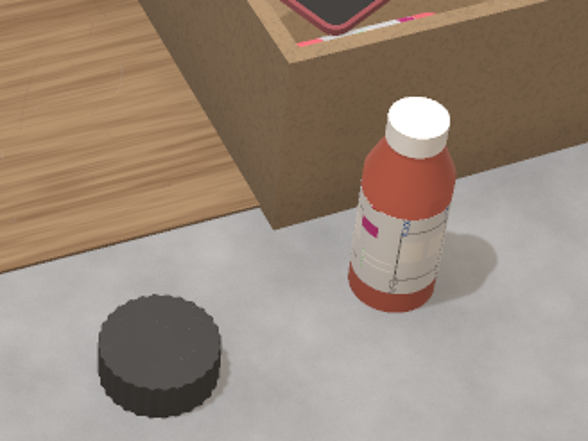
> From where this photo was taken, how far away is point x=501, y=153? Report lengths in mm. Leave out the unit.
954
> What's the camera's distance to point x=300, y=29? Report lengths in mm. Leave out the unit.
1030
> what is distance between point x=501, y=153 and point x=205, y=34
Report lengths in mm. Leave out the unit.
180
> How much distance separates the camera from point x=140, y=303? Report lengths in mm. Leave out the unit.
842
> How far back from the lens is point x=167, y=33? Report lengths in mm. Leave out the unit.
1000
